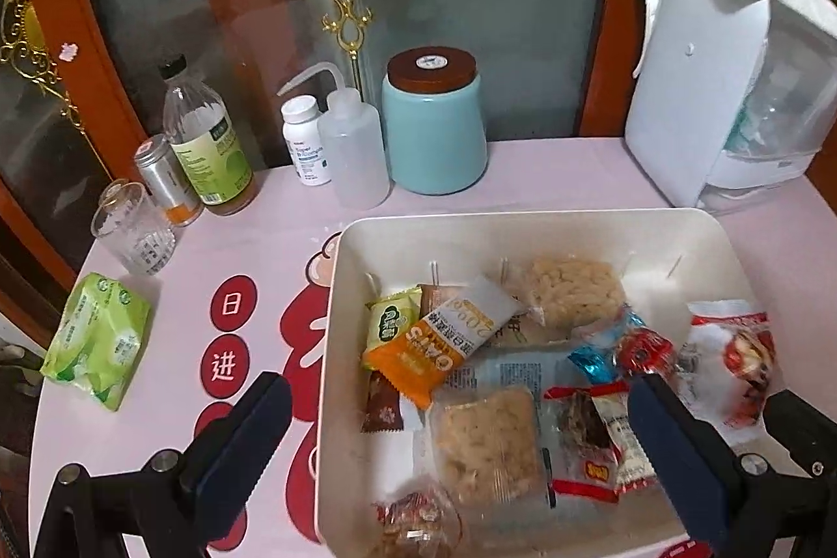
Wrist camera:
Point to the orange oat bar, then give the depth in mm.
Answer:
[432, 349], 270 mm
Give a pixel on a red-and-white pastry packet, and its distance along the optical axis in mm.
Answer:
[735, 362], 202 mm
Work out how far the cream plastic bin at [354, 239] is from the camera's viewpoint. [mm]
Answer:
300
